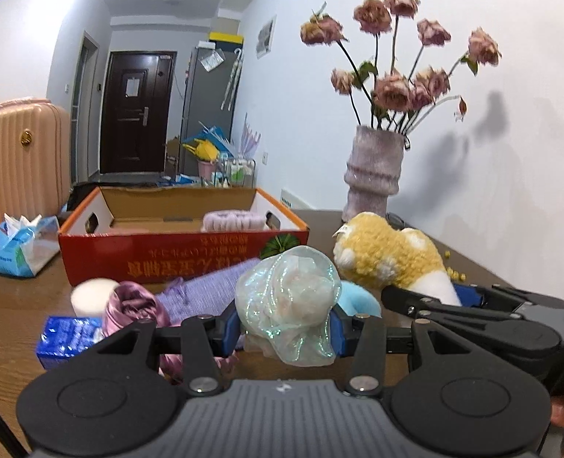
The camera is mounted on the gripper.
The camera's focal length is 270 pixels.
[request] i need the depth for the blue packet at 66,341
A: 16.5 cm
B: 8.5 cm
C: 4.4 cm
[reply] A: 16.5 cm
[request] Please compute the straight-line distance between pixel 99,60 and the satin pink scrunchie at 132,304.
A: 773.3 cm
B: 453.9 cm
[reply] B: 453.9 cm
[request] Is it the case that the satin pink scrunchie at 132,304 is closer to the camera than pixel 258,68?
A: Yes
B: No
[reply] A: Yes
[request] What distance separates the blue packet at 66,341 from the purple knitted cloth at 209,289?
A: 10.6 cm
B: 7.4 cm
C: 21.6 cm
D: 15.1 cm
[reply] D: 15.1 cm
